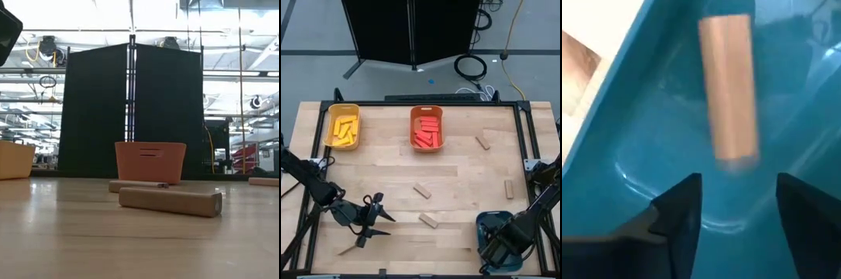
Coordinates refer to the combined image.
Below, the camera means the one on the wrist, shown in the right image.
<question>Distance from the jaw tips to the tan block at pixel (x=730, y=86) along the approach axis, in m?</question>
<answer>around 0.039 meters</answer>
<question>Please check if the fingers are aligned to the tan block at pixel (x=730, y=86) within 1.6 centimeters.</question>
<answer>no</answer>
